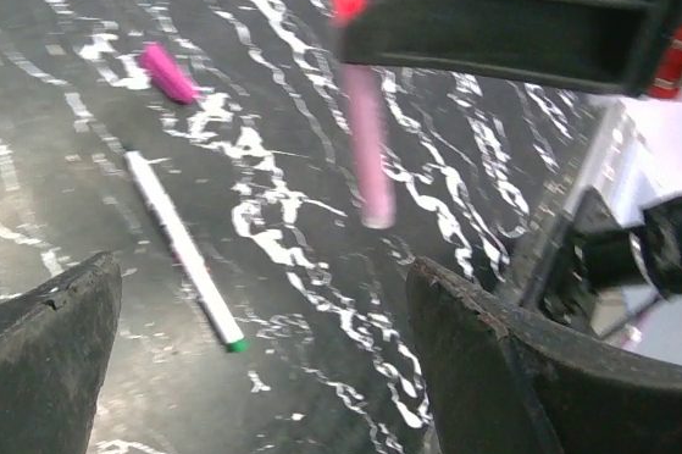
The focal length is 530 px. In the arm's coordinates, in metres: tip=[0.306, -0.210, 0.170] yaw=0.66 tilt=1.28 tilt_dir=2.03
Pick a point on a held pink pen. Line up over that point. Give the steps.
Held pink pen: pixel (366, 134)
Where the gripper would land: (98, 317)
Gap right in the image ≈ 0.039 m
Gap up in the image ≈ 0.048 m
Image right, in the arm's axes = (cos(yaw), sin(yaw)) = (cos(0.66), sin(0.66)) = (0.790, 0.613)
Image up, in the arm's axes = (-sin(yaw), cos(yaw)) = (-0.613, 0.790)
Move = gap right × image right + gap up × image up = 0.039 × (0.790, 0.613) + 0.048 × (-0.613, 0.790) = (0.001, 0.062) m
Target = tip + move = (0.306, -0.210) + (0.001, 0.062) = (0.307, -0.148) m
Distance to move = √(0.001² + 0.062²) = 0.062 m
Already lined up (within 0.02 m)? 0.062 ≥ 0.02, so no
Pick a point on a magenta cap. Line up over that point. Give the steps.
Magenta cap: pixel (168, 72)
Where the gripper would land: (98, 317)
Gap right in the image ≈ 0.022 m
Gap up in the image ≈ 0.146 m
Image right, in the arm's axes = (cos(yaw), sin(yaw)) = (cos(0.66), sin(0.66)) = (0.790, 0.613)
Image up, in the arm's axes = (-sin(yaw), cos(yaw)) = (-0.613, 0.790)
Move = gap right × image right + gap up × image up = 0.022 × (0.790, 0.613) + 0.146 × (-0.613, 0.790) = (-0.072, 0.129) m
Target = tip + move = (0.306, -0.210) + (-0.072, 0.129) = (0.234, -0.081) m
Distance to move = √((-0.072)² + 0.129²) = 0.148 m
Already lined up (within 0.02 m)? 0.148 ≥ 0.02, so no
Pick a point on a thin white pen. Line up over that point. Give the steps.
Thin white pen: pixel (183, 244)
Where the gripper would land: (98, 317)
Gap right in the image ≈ 0.040 m
Gap up in the image ≈ 0.042 m
Image right, in the arm's axes = (cos(yaw), sin(yaw)) = (cos(0.66), sin(0.66)) = (0.790, 0.613)
Image up, in the arm's axes = (-sin(yaw), cos(yaw)) = (-0.613, 0.790)
Move = gap right × image right + gap up × image up = 0.040 × (0.790, 0.613) + 0.042 × (-0.613, 0.790) = (0.006, 0.058) m
Target = tip + move = (0.306, -0.210) + (0.006, 0.058) = (0.312, -0.152) m
Distance to move = √(0.006² + 0.058²) = 0.058 m
Already lined up (within 0.02 m)? 0.058 ≥ 0.02, so no
